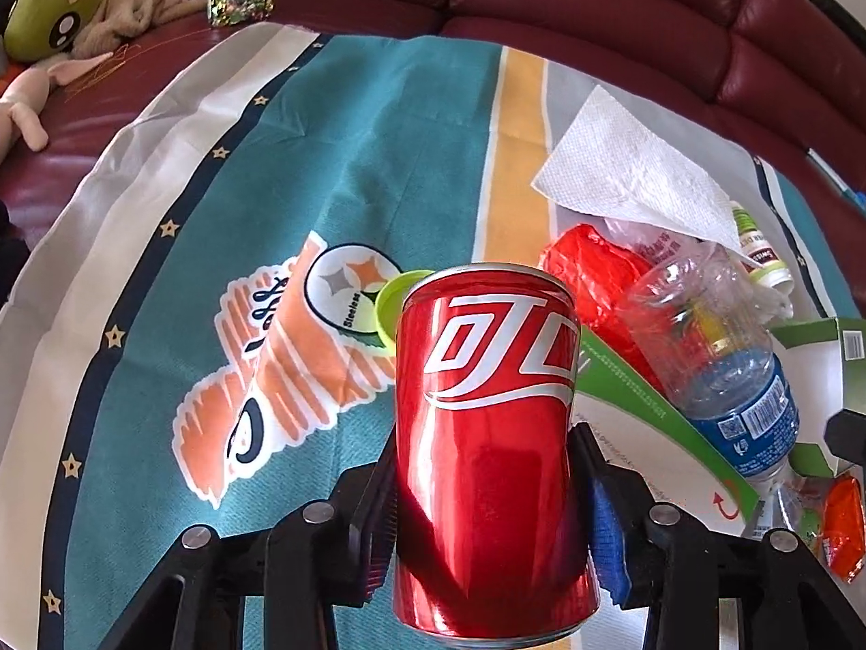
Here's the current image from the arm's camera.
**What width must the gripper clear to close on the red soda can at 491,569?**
Approx. 0.041 m

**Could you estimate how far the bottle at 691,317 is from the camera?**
Approx. 0.191 m

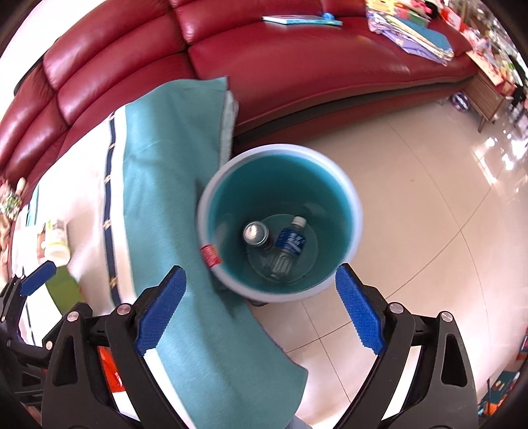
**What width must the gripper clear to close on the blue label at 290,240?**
Approx. 0.062 m

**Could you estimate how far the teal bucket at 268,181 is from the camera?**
Approx. 0.377 m

